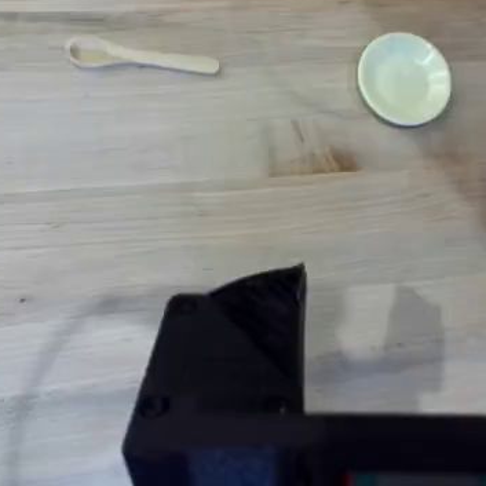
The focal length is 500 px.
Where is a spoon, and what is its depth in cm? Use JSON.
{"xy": [94, 53], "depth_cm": 37.3}
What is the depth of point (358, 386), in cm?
37.5
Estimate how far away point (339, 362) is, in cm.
37.5
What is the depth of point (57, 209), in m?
0.35
